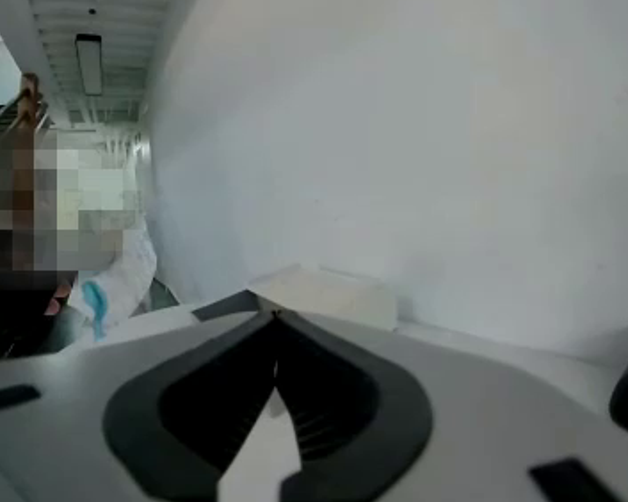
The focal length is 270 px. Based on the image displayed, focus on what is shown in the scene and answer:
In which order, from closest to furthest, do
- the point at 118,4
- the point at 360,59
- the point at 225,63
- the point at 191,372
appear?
the point at 191,372 → the point at 360,59 → the point at 225,63 → the point at 118,4

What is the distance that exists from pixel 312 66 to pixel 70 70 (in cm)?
330.0

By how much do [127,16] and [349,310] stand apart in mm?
2646

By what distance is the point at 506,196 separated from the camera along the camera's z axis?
329 millimetres

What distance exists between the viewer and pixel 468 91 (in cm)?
31.4

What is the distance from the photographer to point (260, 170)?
77.2 centimetres

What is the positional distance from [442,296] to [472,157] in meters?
0.223

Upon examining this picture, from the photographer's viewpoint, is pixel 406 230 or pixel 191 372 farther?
pixel 406 230

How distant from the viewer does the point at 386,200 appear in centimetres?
47.5

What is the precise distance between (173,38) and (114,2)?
695mm

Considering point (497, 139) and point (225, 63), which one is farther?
point (225, 63)

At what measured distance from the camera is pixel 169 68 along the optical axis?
142.8cm

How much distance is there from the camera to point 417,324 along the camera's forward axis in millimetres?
486

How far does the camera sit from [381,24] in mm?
362

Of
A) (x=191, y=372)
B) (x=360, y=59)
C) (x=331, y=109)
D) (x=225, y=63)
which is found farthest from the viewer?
(x=225, y=63)

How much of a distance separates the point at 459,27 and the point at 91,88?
124.43 inches

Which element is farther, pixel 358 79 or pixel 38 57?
pixel 38 57

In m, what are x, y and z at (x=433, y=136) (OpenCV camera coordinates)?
(0.189, -0.166, 0.377)

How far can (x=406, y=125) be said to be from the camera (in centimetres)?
40.3

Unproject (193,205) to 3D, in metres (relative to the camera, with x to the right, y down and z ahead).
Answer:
(-0.669, -0.230, 1.386)

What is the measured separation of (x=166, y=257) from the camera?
237.5cm

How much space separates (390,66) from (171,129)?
5.518ft

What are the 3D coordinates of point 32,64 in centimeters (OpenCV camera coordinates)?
(-266.5, -156.9, 129.3)
